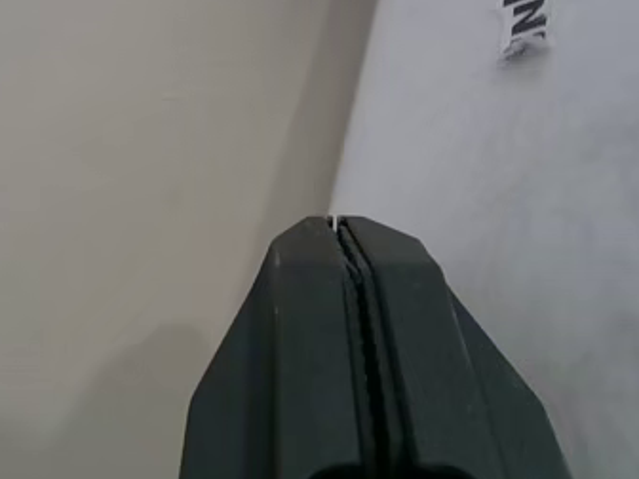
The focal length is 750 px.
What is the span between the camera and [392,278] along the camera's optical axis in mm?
74

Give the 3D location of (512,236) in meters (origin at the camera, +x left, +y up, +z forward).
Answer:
(-0.025, 0.000, 0.100)

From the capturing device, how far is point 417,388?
64 millimetres

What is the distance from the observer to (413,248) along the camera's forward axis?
0.080 meters

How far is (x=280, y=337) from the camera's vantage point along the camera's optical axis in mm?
68

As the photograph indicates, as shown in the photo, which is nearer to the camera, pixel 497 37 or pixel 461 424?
pixel 461 424

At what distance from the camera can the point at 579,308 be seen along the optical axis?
8.9 cm

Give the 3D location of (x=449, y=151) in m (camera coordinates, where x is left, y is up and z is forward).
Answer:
(-0.019, 0.013, 0.114)

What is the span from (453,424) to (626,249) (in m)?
0.037

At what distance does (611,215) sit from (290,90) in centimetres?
7.8

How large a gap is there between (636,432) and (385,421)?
3.3 centimetres

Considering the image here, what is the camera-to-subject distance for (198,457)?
0.206 feet

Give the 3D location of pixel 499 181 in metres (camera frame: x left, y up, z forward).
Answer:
(-0.025, 0.008, 0.104)

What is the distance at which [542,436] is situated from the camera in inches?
2.64

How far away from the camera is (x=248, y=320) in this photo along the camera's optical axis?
0.075 meters

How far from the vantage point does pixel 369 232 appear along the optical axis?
0.083 metres

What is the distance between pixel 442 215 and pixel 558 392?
32 millimetres
